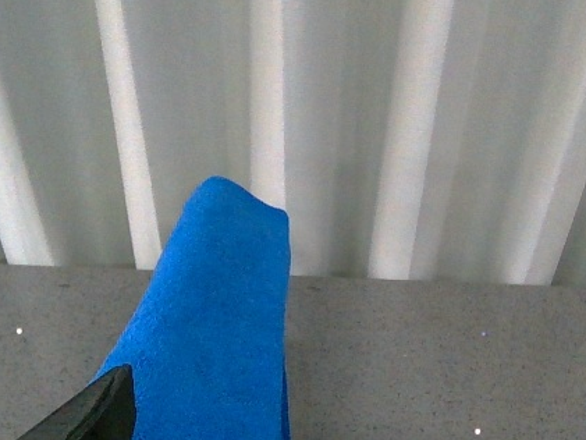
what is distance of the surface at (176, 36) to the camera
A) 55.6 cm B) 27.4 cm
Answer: A
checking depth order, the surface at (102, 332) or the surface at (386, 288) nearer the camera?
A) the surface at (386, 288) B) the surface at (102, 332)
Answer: B
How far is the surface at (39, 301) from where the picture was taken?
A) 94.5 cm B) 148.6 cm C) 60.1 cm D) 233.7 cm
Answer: C
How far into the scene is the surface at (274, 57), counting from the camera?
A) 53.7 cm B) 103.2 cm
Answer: A
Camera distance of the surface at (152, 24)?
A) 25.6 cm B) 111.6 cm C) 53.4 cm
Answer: C
